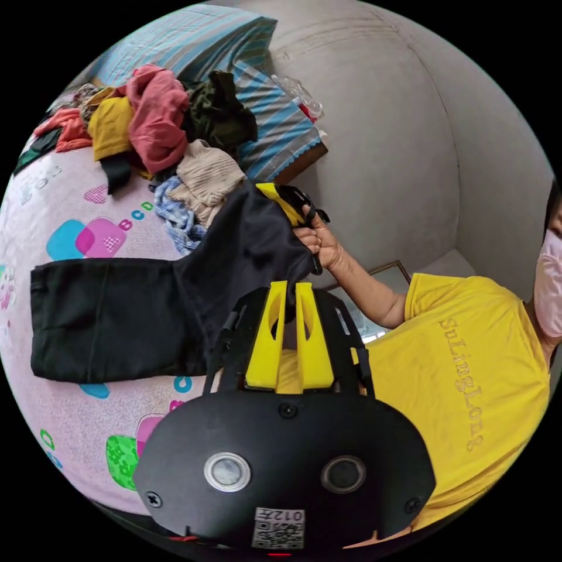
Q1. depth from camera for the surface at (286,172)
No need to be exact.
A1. Roughly 105 centimeters

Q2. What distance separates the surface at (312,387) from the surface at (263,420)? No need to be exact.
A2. Roughly 3 centimeters

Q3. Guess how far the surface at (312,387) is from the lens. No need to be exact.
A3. Roughly 6 centimeters

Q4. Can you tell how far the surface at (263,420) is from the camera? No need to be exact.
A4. Roughly 4 centimeters

